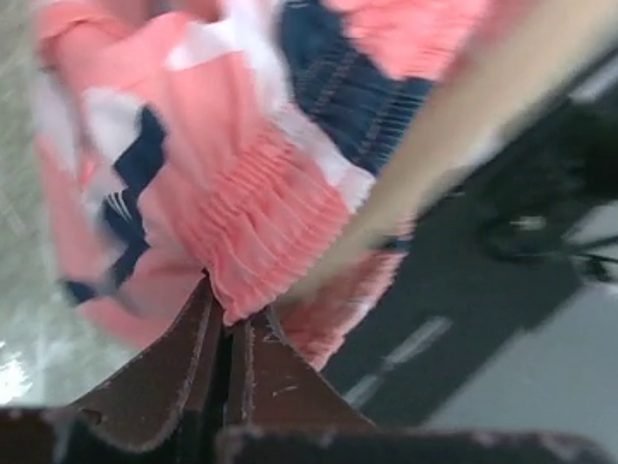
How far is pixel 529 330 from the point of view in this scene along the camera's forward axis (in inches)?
19.54

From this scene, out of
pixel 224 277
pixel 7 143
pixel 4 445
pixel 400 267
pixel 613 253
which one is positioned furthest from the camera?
pixel 613 253

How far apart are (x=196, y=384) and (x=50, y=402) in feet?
0.968

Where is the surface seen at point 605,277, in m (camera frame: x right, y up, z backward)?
(0.226, -0.035, -0.531)

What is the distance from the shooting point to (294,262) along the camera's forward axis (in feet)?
0.388

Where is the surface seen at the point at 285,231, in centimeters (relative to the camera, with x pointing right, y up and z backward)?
(-0.4, 0.0, -12.0)

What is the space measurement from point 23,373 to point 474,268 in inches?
11.70

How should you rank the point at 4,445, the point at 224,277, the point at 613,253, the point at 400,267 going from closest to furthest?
the point at 4,445
the point at 224,277
the point at 400,267
the point at 613,253

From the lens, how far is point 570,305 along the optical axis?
0.515 m

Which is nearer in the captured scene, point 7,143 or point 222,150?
point 222,150

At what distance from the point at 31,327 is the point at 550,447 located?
347 mm

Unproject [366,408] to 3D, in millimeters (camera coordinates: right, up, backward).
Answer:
(36, -112, -434)

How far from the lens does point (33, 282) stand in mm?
342

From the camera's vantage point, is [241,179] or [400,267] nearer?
[241,179]

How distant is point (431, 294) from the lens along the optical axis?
45.6 cm

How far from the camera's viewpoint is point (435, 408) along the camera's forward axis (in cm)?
45.9

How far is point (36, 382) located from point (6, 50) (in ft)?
0.566

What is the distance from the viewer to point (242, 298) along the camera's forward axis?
12.1 cm

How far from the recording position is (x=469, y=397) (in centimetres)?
47.3

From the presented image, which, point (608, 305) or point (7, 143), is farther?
point (608, 305)

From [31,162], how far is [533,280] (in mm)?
350

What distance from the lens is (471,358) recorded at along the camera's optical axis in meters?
0.472

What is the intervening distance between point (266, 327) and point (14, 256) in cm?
26.7
